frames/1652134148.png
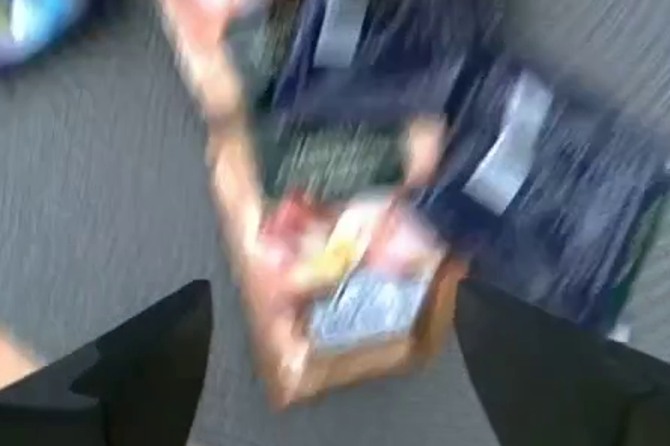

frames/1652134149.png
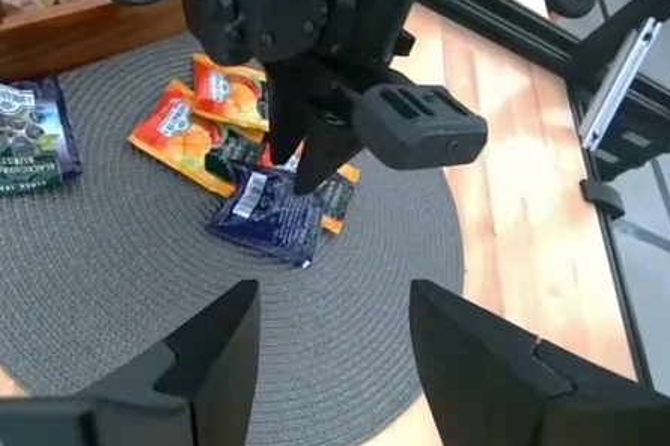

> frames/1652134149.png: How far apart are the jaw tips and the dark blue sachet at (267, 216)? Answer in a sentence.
The gap is 8.4 in.
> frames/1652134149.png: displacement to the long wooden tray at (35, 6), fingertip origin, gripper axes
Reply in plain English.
About 6.1 in to the left, 3.0 in up and 7.8 in forward.
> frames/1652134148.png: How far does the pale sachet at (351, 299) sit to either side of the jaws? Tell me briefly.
Looks like 0.2 in to the right.
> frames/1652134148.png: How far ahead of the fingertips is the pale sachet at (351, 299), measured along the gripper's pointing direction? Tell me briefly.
About 0.6 in, forward only.
